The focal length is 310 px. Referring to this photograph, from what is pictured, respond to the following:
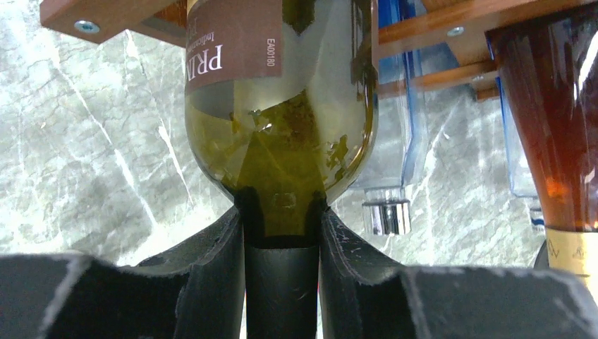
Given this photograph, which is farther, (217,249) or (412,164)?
(412,164)

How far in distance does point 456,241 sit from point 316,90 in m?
0.281

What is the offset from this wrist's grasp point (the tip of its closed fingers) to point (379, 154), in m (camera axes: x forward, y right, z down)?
(0.050, 0.059, -0.029)

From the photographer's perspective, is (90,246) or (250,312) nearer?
(250,312)

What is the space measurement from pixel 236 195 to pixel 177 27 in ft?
0.236

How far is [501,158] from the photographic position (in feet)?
1.075

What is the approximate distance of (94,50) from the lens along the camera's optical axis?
24.9 cm

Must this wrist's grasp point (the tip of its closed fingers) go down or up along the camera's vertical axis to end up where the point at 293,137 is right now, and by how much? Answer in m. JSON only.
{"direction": "up", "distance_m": 0.029}

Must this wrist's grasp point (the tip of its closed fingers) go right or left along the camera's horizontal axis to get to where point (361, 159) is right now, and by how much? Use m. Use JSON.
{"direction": "right", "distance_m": 0.031}

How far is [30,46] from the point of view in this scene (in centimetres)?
24.0

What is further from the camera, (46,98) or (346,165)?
(46,98)

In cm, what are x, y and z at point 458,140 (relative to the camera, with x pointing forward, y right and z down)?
(31.7, 16.7, -3.3)

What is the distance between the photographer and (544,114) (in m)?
0.162

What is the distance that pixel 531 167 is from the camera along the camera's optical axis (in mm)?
176

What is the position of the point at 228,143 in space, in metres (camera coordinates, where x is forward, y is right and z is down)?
(0.104, -0.024, -0.009)

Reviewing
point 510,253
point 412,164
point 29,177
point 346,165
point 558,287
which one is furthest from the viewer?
point 510,253

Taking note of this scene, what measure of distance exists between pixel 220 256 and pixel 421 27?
133 millimetres

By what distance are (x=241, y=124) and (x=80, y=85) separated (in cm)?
22.2

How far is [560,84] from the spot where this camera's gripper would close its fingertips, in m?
0.153

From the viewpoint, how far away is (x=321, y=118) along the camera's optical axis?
0.341 ft

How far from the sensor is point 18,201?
23.4 cm

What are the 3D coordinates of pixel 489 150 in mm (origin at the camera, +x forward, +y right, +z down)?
(324, 205, -22)

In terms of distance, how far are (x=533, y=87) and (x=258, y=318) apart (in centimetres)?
18.1

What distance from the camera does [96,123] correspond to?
0.812 ft

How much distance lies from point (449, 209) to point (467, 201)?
0.077 ft

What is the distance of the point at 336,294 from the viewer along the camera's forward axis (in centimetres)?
7.4

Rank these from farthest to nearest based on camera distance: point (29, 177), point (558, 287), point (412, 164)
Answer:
point (29, 177) → point (412, 164) → point (558, 287)
